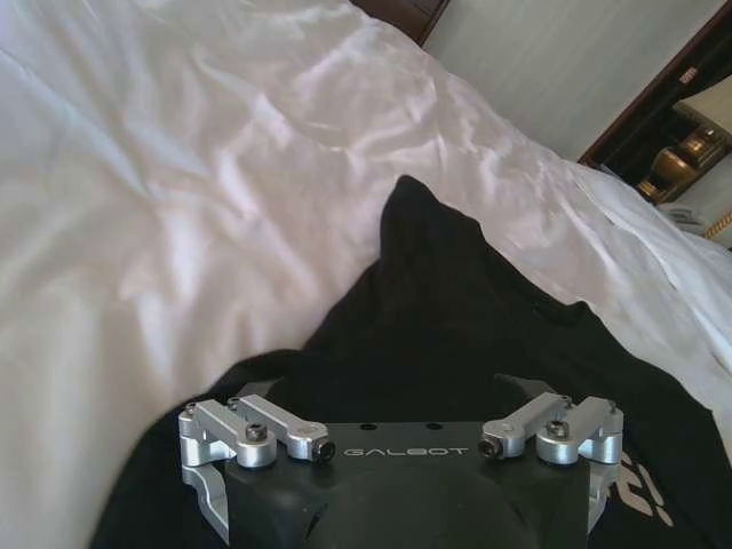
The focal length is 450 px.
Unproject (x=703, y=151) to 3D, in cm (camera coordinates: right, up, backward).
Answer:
(167.9, 64.2, -223.3)

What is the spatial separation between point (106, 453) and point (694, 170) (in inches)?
110.11

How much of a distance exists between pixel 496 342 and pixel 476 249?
0.351ft

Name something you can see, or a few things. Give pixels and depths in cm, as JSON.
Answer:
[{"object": "black cloth", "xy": [456, 310], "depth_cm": 34.3}]

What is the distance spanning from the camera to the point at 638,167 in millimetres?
3345

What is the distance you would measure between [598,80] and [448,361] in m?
3.656

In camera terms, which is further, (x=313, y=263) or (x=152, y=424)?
(x=313, y=263)

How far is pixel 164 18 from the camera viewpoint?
421 mm

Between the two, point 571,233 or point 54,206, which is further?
point 571,233

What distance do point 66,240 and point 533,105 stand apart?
3.672 meters

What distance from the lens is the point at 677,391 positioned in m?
0.471

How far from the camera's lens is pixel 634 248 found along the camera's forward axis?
951mm

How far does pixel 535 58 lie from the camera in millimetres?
3186

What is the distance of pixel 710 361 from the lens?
66.9cm

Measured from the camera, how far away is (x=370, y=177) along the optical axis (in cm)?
44.4

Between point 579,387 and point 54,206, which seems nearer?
point 54,206

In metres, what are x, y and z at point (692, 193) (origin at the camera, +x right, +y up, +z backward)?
(1.735, 0.461, -2.389)

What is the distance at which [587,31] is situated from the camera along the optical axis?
306.4 centimetres
